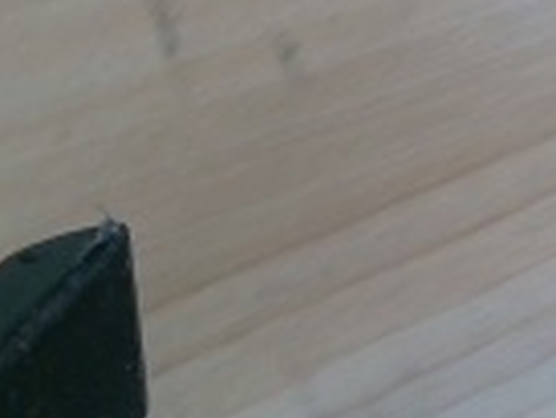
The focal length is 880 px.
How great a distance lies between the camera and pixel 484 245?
0.150 m

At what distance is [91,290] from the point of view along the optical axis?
0.087 metres

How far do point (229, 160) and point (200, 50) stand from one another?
0.029 metres

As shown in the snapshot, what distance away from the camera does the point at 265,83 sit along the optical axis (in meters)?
0.176

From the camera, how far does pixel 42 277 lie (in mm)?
85

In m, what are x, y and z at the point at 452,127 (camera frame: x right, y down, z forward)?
(0.033, -0.015, 0.164)

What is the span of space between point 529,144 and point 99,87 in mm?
85

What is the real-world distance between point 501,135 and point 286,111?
4.1 centimetres

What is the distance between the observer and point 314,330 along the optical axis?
0.480ft

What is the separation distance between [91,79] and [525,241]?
0.301 feet

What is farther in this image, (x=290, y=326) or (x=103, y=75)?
(x=103, y=75)

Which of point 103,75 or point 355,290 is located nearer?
point 355,290

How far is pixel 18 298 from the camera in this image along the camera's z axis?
8.2cm

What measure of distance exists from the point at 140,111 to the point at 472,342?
0.260 ft

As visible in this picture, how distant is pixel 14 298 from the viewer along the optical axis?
8.2 centimetres

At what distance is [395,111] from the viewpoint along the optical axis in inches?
6.62

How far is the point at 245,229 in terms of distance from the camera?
0.159 meters

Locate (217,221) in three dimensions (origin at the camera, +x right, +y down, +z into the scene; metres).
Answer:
(-0.010, 0.002, 0.161)

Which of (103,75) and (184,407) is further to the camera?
(103,75)

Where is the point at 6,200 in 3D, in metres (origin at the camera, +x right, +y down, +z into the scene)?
(-0.048, -0.001, 0.170)
